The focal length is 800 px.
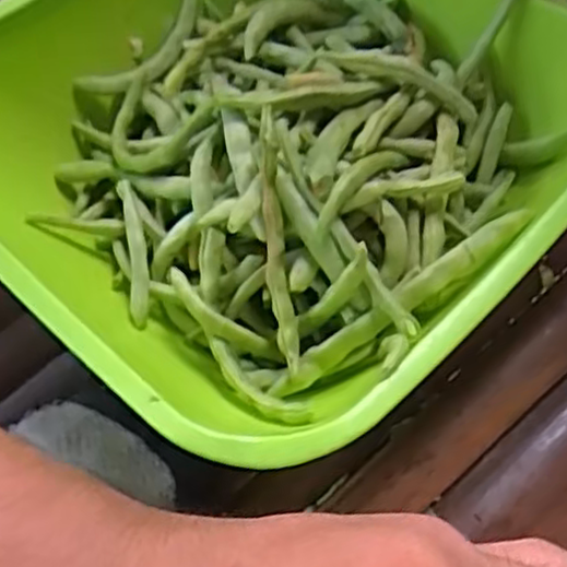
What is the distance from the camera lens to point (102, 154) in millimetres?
443

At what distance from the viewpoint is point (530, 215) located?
1.182ft

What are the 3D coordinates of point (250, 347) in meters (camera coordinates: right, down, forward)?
(-0.015, 0.031, 0.379)

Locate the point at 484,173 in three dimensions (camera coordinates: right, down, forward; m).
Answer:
(0.104, -0.056, 0.409)

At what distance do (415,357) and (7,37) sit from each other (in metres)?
0.27

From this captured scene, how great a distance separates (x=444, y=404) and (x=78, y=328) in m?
0.18

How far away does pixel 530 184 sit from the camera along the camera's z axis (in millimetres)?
405

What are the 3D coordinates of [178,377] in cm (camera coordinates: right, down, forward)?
(-4.9, 4.5, 38.3)

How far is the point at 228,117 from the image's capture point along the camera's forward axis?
380 mm

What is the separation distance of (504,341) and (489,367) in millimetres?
18

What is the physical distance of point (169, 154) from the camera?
411 millimetres

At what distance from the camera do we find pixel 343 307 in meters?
0.36

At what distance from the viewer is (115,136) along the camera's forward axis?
43.8 cm

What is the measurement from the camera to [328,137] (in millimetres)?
371

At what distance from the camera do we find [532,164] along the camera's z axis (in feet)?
1.32

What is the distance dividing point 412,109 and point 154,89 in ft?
0.48

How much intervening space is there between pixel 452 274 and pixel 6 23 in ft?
0.85
